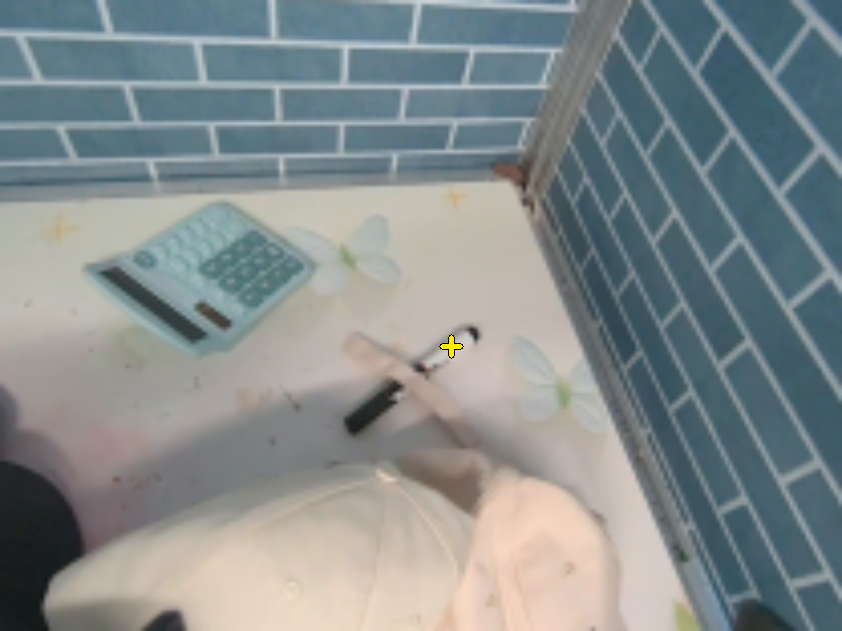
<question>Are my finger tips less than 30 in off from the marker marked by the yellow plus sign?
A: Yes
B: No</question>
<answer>A</answer>
